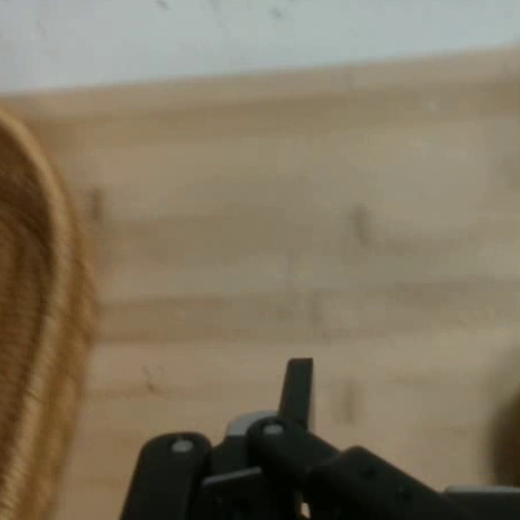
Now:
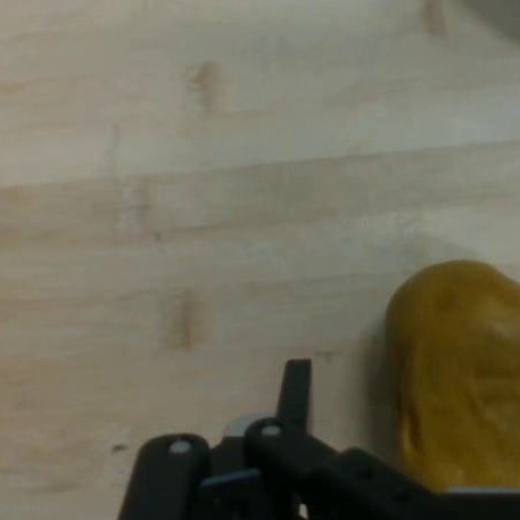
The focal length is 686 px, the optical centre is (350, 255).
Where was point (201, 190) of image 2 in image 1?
[360, 302]
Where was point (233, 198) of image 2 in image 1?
[384, 309]
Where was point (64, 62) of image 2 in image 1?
[252, 199]
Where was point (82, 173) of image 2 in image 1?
[268, 286]
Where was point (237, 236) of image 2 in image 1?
[388, 338]
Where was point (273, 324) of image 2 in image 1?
[418, 409]
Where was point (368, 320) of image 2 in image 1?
[491, 409]
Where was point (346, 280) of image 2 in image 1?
[473, 376]
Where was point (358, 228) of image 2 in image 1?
[482, 336]
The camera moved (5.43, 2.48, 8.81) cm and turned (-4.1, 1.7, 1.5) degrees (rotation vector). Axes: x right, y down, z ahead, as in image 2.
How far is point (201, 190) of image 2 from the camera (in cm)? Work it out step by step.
Match in image 1: (360, 302)
Lens distortion: small
Without the rotation = (360, 302) rotated by (4.1, -1.7, -1.5) degrees = (340, 253)
Disparity in x = 340 - 201 = 139 px
Pixels from centre = 340 - 350 = -10 px
Depth = (focal length * move right - pixels from centre * move ahead) / disparity = (686 * 5.43 - (-10) * 8.81) / 139 = (3724.98 - (-88.1)) / 139 = 3813.08 / 139 = 27.4 cm
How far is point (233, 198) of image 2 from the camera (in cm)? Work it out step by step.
Match in image 1: (384, 309)
Lens distortion: small
Without the rotation = (384, 309) rotated by (4.1, -1.7, -1.5) degrees = (364, 259)
Disparity in x = 364 - 233 = 131 px
Pixels from centre = 364 - 350 = 14 px
Depth = (focal length * move right - pixels from centre * move ahead) / disparity = (686 * 5.43 - 14 * 8.81) / 131 = (3724.98 - 123.34) / 131 = 3601.64 / 131 = 27.5 cm
